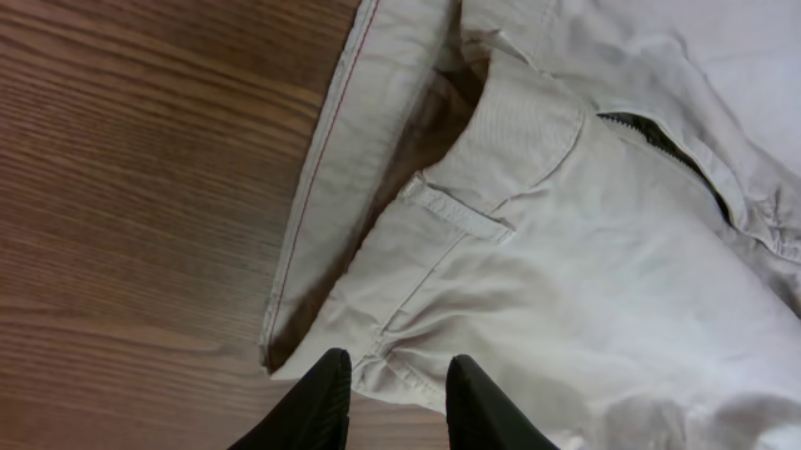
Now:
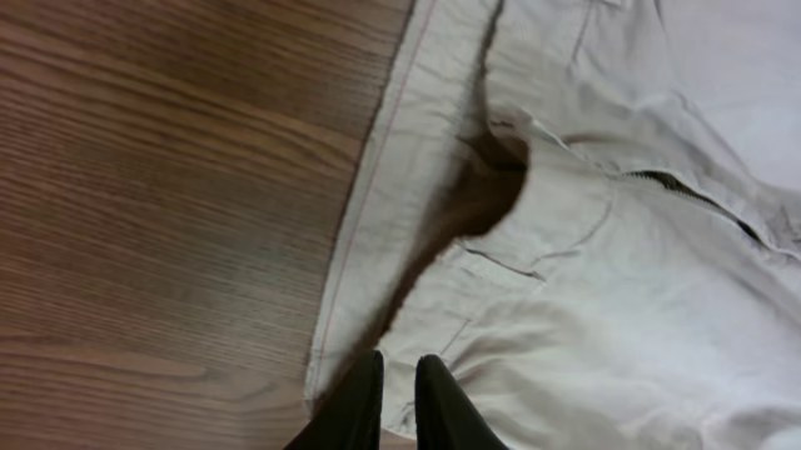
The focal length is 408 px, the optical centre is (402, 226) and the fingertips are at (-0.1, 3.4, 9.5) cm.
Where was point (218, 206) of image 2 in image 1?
[229, 180]
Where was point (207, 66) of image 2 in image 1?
[213, 35]
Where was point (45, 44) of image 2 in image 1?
[53, 14]
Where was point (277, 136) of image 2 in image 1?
[285, 107]
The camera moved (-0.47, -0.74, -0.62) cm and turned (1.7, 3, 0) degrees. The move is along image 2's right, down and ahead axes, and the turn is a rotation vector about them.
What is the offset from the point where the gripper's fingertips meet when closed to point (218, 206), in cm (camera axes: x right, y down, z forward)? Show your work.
Same point in image 1: (229, 180)
Lens distortion: small
Corrected for the turn = (229, 180) rotated by (-1.7, -3, 0) degrees = (204, 191)
Parallax in y = 191 - 206 = -15 px
Pixels from centre = 191 - 226 = -35 px
Depth = (focal length * move down - pixels from centre * move ahead) / parallax = (408 * (-0.74) - (-35) * (-0.62)) / (-15) = (-301.92 - 21.7) / (-15) = -323.62 / (-15) = 21.6 cm
Right of the camera = (x - centre x) * depth / focal length = (218 - 402) * 21.6 / 408 = -9.7 cm
Down from the camera = (y - centre y) * depth / focal length = (206 - 226) * 21.6 / 408 = -1.1 cm
From the fingertips = (right, down, depth) - fingertips = (-9.7, -1.1, 21.6) - (-0.1, 3.4, 9.5) = (-9.6, -4.5, 12.1) cm
Between the fingers? no
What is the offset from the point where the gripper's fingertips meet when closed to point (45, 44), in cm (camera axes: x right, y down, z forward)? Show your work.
Same point in image 1: (53, 14)
Lens distortion: small
Corrected for the turn = (53, 14) rotated by (-1.7, -3, 0) degrees = (20, 19)
Parallax in x = 20 - 45 = -25 px
Pixels from centre = 20 - 402 = -382 px
Depth = (focal length * move right - pixels from centre * move ahead) / parallax = (408 * (-0.47) - (-382) * (-0.62)) / (-25) = (-191.76 - 236.84) / (-25) = -428.6 / (-25) = 17.1 cm
Right of the camera ≈ -15.1 cm
Down from the camera ≈ -7.8 cm
From the fingertips = (right, down, depth) - fingertips = (-15.1, -7.8, 17.1) - (-0.1, 3.4, 9.5) = (-15.0, -11.2, 7.6) cm
Between the fingers? no
